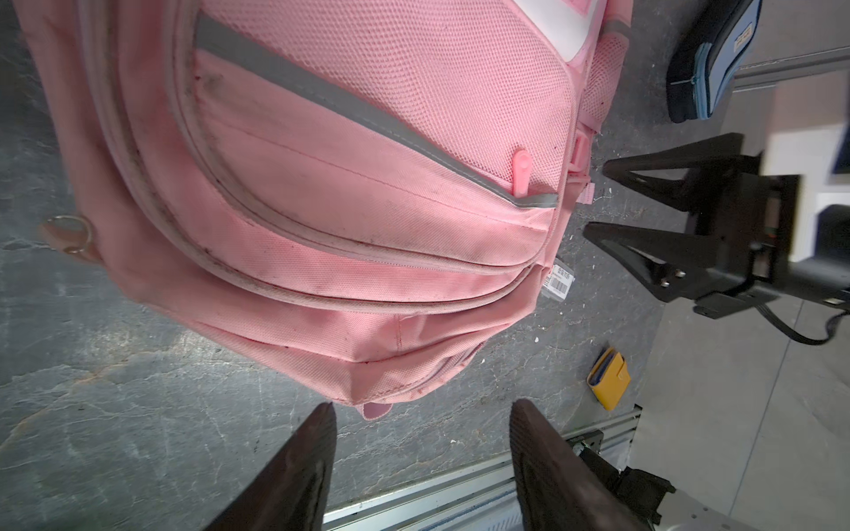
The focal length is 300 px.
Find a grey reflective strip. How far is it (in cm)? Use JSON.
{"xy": [216, 39], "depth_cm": 10.2}
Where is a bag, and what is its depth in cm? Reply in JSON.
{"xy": [329, 163], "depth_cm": 12.9}
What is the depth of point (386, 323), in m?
0.171
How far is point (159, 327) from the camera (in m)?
0.171
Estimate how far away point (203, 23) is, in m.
0.101
